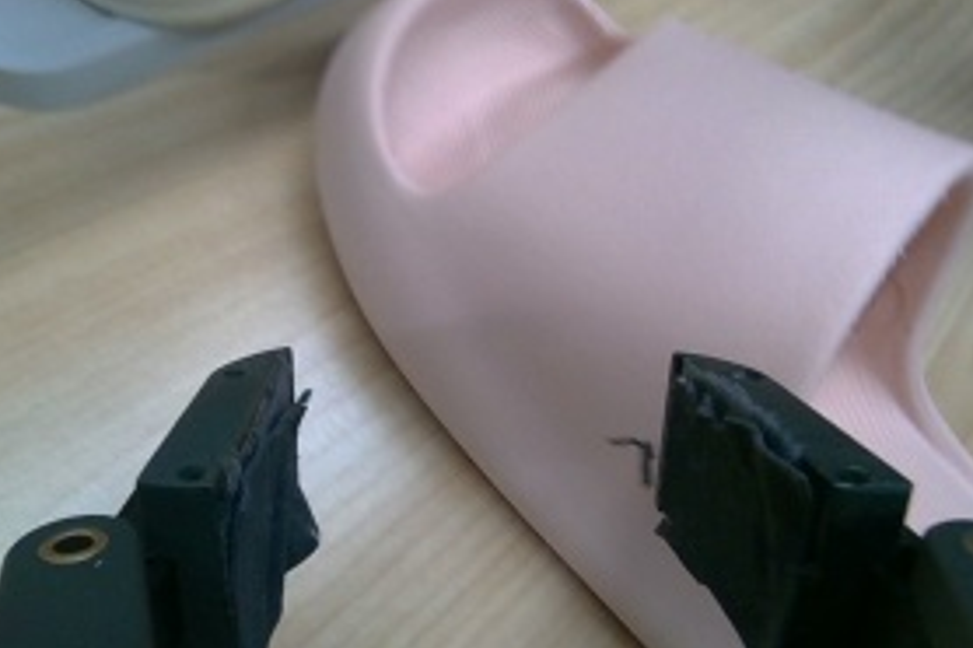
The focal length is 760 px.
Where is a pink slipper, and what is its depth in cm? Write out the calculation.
Pixel: (614, 197)
Edge pixels: (522, 514), (924, 129)
Apparent span = √((924 − 522)² + (514 − 129)²) = 557 px
True span ≈ 10.6 cm
Depth = focal length × true span / apparent span = 760 × 10.6 / 557 = 14.5 cm
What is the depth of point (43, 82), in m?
0.181
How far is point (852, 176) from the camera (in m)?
0.133
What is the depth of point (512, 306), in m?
0.151
